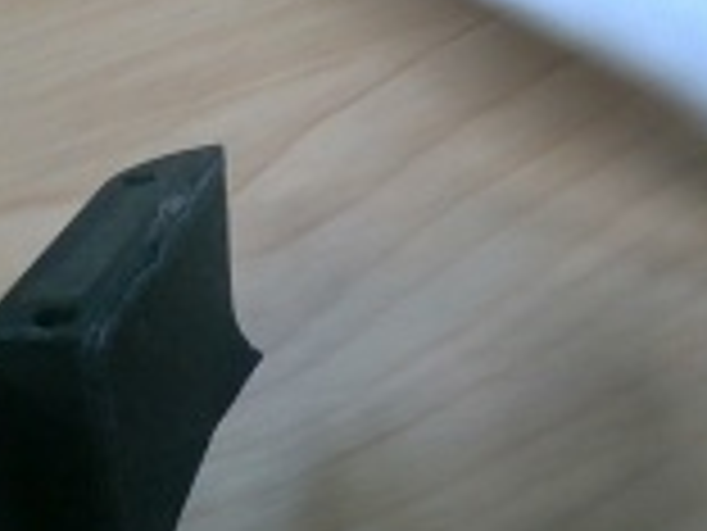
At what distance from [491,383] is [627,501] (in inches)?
0.87

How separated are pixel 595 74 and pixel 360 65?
0.118 feet

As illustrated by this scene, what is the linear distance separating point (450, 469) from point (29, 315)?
6.7 cm

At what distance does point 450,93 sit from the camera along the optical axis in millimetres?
146

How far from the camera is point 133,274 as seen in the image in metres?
0.077

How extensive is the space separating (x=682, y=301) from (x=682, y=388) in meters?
0.012

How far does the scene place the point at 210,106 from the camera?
15.2cm

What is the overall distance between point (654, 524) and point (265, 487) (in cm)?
4.8

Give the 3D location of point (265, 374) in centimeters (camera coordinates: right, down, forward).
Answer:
(-1.1, 1.4, 13.3)

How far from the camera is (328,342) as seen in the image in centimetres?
13.3

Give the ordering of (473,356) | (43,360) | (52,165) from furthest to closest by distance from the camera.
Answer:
(52,165) > (473,356) > (43,360)

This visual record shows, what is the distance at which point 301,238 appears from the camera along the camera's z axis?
0.140 m

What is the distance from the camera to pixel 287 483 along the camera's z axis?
4.99 inches

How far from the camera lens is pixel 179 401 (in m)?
0.085

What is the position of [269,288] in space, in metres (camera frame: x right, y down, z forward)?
(-0.011, 0.003, 0.138)

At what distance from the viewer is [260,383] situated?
0.435 ft

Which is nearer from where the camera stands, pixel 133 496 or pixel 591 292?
pixel 133 496

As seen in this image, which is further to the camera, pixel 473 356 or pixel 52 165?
pixel 52 165

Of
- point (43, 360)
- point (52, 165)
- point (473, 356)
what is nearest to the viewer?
point (43, 360)

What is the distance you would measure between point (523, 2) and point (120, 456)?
0.077m

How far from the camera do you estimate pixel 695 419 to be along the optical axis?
12.1 cm

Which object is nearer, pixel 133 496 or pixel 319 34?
pixel 133 496

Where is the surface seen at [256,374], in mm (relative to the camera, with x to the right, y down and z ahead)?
(-13, 14, 133)
